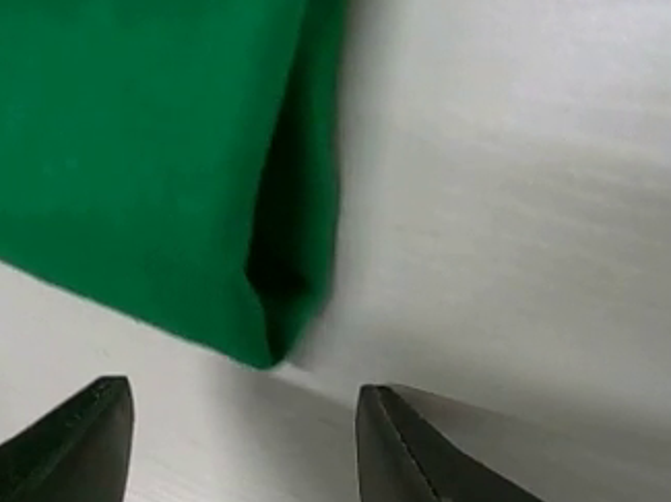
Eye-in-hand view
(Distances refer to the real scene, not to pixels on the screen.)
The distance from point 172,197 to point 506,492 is 8.0 centimetres.
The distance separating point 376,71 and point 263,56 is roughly 1.8 centimetres.
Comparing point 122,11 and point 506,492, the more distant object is point 122,11.
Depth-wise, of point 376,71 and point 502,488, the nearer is point 502,488.
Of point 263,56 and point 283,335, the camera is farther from point 283,335.
